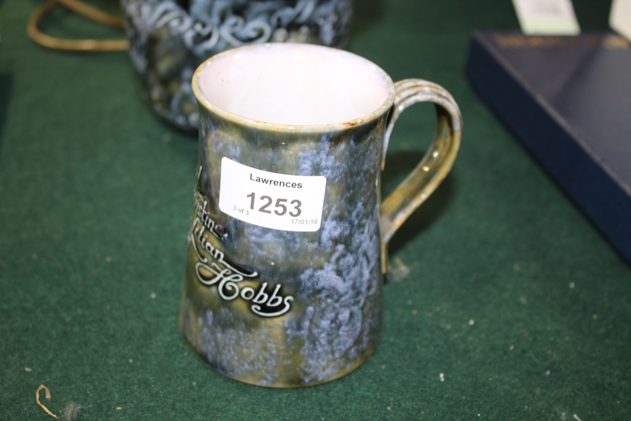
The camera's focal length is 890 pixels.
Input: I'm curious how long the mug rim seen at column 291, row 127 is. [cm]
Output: 8.0 cm
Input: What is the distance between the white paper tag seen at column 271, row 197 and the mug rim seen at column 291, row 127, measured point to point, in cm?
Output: 3.1 cm
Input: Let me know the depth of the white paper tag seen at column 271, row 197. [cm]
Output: 36.1 cm
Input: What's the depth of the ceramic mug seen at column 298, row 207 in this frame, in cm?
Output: 36.3 cm
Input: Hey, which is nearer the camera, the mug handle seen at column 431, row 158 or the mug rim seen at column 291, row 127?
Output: The mug rim
